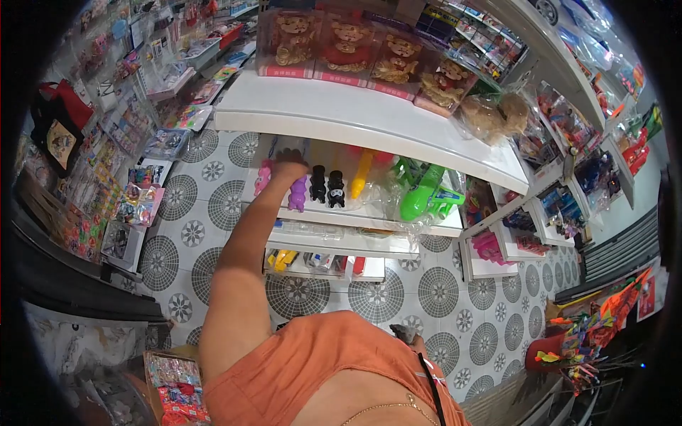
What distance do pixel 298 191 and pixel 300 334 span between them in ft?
1.26

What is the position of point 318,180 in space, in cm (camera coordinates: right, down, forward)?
(-7.0, -9.5, 57.7)

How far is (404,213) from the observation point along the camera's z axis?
1.757ft

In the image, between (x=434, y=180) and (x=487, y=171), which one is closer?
(x=487, y=171)

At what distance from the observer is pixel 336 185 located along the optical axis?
1.944 ft

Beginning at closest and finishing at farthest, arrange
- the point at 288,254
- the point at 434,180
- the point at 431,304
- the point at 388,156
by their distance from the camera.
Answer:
the point at 434,180
the point at 388,156
the point at 288,254
the point at 431,304

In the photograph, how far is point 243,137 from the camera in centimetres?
159.4

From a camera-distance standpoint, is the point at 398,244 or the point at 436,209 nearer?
the point at 436,209

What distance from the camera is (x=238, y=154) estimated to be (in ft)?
4.86

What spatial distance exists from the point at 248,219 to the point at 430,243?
4.777 ft

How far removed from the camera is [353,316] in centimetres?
32.7

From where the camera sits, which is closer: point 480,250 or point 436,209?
point 436,209

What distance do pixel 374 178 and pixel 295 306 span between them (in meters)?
0.90

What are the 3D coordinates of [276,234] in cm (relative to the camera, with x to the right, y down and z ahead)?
(-26.8, 7.2, 82.7)

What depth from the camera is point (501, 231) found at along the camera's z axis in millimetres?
1185

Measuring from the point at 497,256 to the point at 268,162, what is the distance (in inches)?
69.63

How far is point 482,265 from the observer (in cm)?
143.9

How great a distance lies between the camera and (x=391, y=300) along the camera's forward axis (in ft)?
4.29

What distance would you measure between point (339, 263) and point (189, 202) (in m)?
1.12

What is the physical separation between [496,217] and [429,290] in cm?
71.1

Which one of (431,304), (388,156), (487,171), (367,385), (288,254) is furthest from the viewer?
(431,304)

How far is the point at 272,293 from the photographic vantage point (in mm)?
1164

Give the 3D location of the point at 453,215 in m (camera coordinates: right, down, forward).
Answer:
(0.355, -0.002, 0.644)
